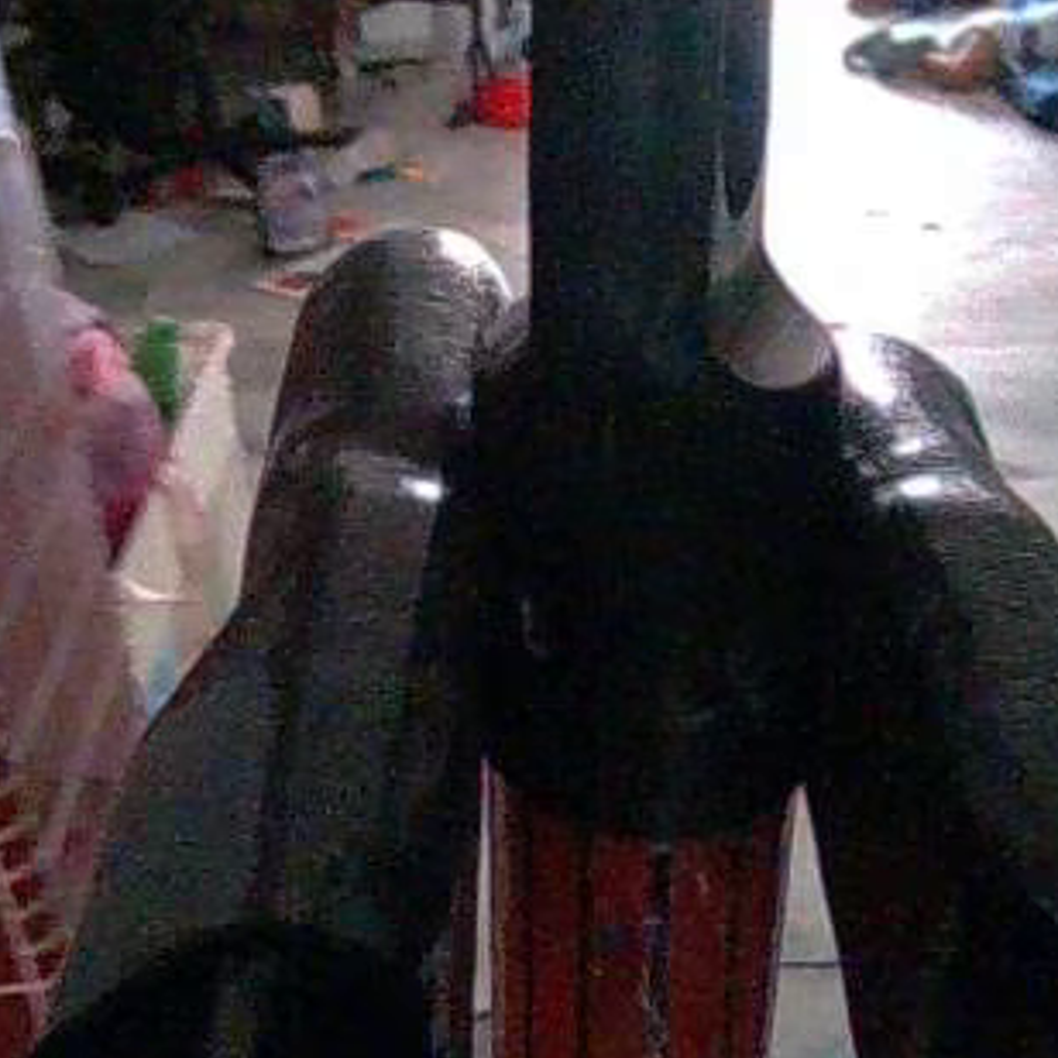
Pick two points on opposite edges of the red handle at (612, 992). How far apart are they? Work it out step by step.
Real size ≈ 1.9 cm
Edge pixels: (496, 992), (771, 992)
Apparent size = 771 - 496 = 275 px
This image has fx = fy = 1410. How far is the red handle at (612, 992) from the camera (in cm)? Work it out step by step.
Depth = focal length · real size / apparent size = 1410 · 1.9 / 275 = 9.7 cm
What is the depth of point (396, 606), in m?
0.07
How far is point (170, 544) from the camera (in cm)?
90.8
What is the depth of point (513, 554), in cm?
7.9
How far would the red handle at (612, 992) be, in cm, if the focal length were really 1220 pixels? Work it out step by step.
Depth = focal length · real size / apparent size = 1220 · 1.9 / 275 = 8.4 cm
